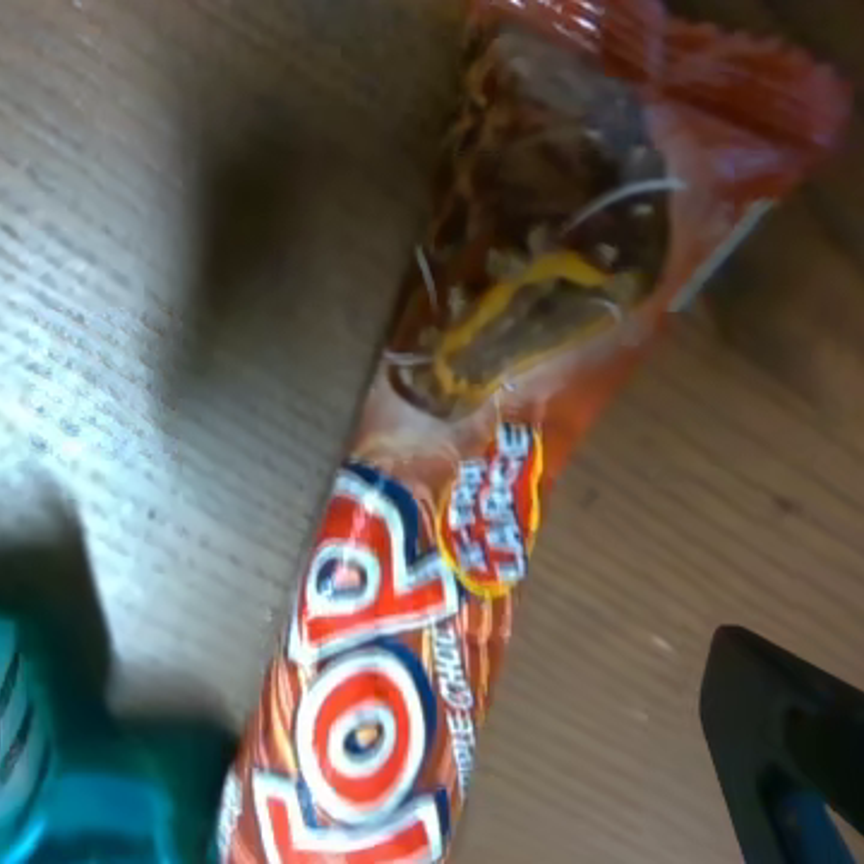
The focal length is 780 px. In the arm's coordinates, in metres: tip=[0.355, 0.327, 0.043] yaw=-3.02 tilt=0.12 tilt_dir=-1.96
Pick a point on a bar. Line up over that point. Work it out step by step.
Bar: pixel (481, 553)
Spot straight below the gripper: (318, 598)
Gap right in the picture ~ 0.027 m
Gap up in the picture ~ 0.004 m
Picture right, in the arm's axes = (cos(yaw), sin(yaw)) = (cos(-3.02), sin(-3.02)) = (-0.993, -0.121)
Picture up, in the arm's axes = (-sin(yaw), cos(yaw)) = (0.121, -0.993)
Move = gap right * picture right + gap up * picture up = 0.027 * (-0.993, -0.121) + 0.004 * (0.121, -0.993) = (-0.026, -0.007) m
Goal = tip + move = (0.355, 0.327) + (-0.026, -0.007) = (0.329, 0.320) m
Length of the move = sqrt((-0.026)**2 + (-0.007)**2) = 0.027 m
Lined up already (within 0.02 m)? 0.027 >= 0.02, so no
